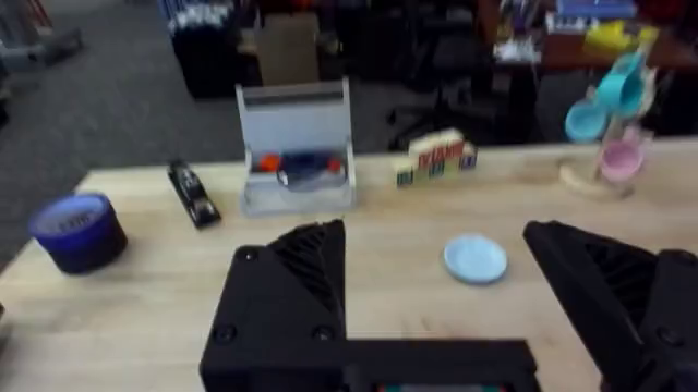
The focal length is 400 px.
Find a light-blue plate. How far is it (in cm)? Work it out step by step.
Pixel: (473, 259)
Opposite edges: (443, 259), (507, 259)
Apparent size = 507 − 443 = 64 px
Real size ≈ 8.2 cm
Depth = focal length × real size / apparent size = 400 × 8.2 / 64 = 51.2 cm
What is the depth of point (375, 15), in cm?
290.1
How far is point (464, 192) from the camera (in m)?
0.648
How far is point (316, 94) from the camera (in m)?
0.647
